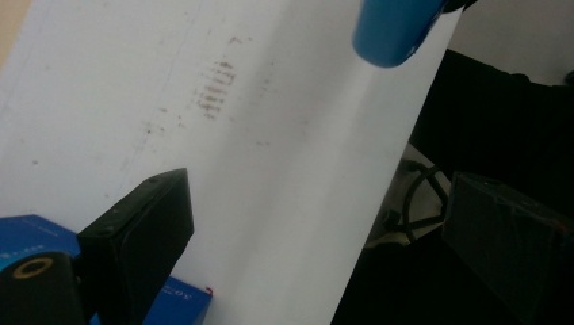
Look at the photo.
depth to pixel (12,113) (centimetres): 36.8
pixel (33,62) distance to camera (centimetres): 37.0
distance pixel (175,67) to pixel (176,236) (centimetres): 33.2
